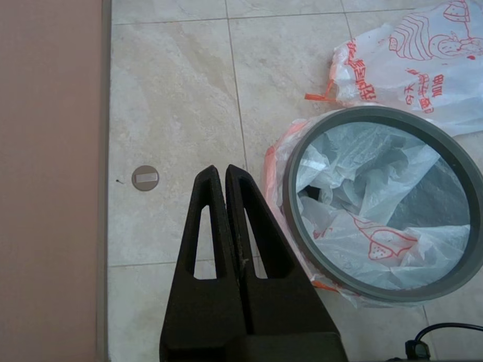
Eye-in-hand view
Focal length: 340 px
**Pushing it toward the image centre, which direction does the trash bag at x=434, y=65 go: right or left?**
Left

**Is more or less of the trash bag at x=434, y=65 found on the photo's left half than on its right half?**
Less

